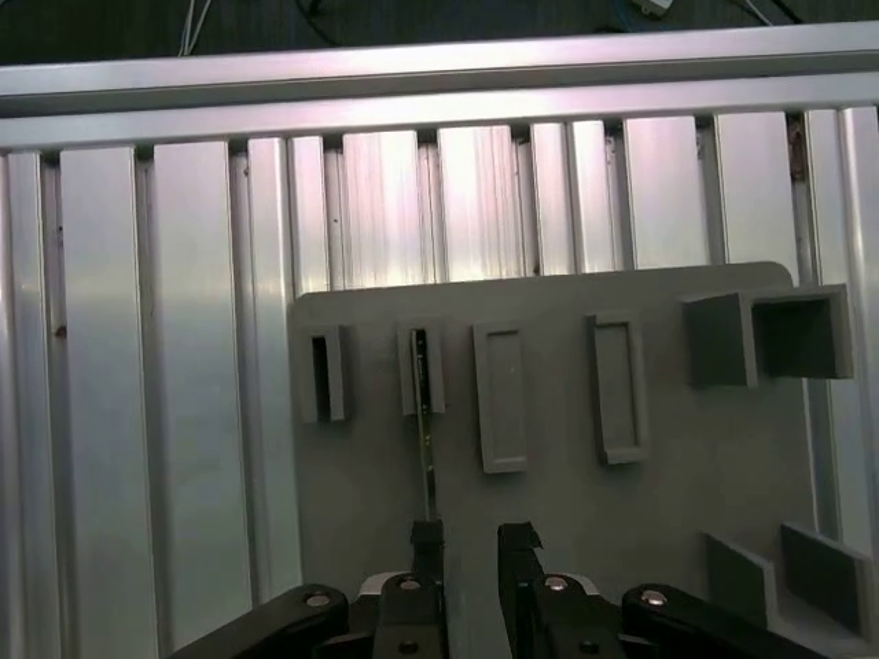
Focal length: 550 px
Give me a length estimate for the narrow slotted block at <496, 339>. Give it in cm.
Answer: 5.6 centimeters
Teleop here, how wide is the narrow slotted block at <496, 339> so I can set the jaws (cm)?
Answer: 1.8 centimeters
